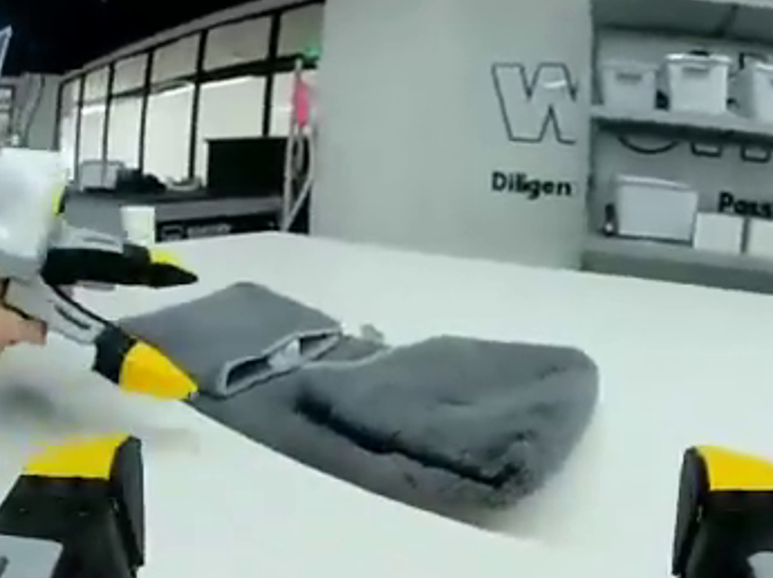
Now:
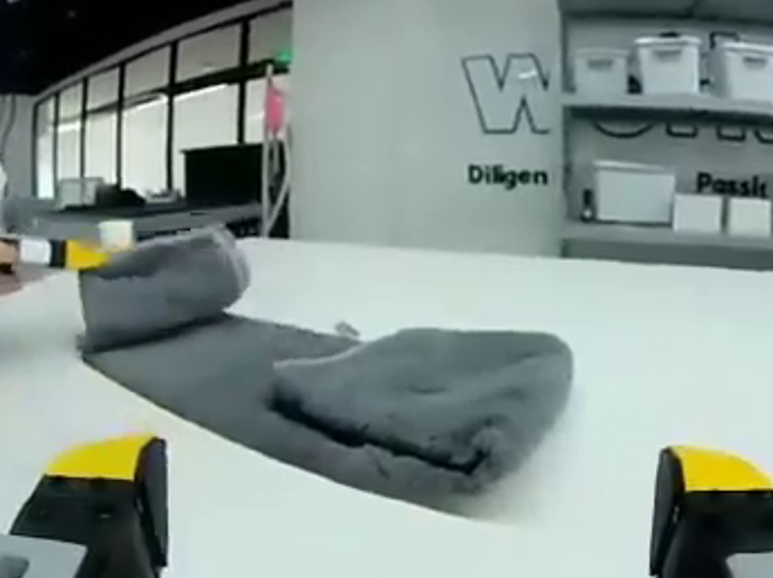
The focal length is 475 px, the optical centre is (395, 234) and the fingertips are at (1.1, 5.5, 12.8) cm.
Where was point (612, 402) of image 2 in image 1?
[638, 420]
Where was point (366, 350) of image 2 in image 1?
[393, 356]
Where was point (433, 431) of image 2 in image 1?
[463, 443]
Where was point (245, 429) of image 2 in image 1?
[272, 431]
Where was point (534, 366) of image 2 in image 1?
[562, 381]
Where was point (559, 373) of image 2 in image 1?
[586, 389]
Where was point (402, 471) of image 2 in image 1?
[430, 481]
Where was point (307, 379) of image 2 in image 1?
[336, 383]
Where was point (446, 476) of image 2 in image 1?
[474, 488]
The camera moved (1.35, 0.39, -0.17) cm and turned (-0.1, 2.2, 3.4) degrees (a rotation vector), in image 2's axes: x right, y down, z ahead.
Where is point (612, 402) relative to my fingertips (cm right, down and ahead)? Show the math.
Same point in image 1: (638, 420)
Lens distortion: too large to triangulate
Estimated depth ≈ 30.5 cm
Right of the camera ≈ 15.9 cm
Down from the camera ≈ 12.3 cm
From the fingertips = (right, down, depth) - fingertips = (15.9, 12.3, 30.5) - (1.1, 5.5, 12.8) = (14.8, 6.8, 17.7) cm
Between the fingers? no
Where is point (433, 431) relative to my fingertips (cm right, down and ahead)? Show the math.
Same point in image 1: (463, 443)
Lens distortion: too large to triangulate
Estimated depth ≈ 22.6 cm
Right of the camera ≈ 1.9 cm
Down from the camera ≈ 10.0 cm
From the fingertips = (right, down, depth) - fingertips = (1.9, 10.0, 22.6) - (1.1, 5.5, 12.8) = (0.8, 4.5, 9.8) cm
Between the fingers? no
